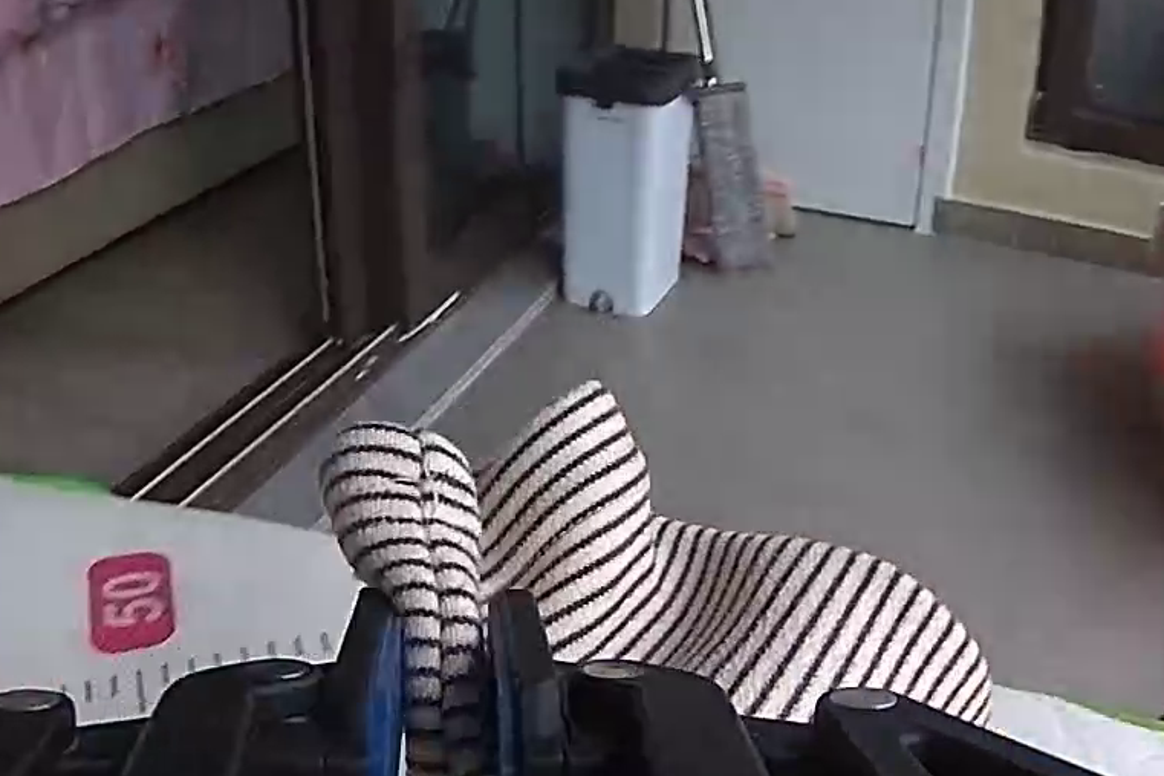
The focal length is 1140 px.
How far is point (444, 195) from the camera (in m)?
1.893
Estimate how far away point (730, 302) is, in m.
1.866
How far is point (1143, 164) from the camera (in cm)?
187.9
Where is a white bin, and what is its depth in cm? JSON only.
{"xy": [629, 97], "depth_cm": 167.3}
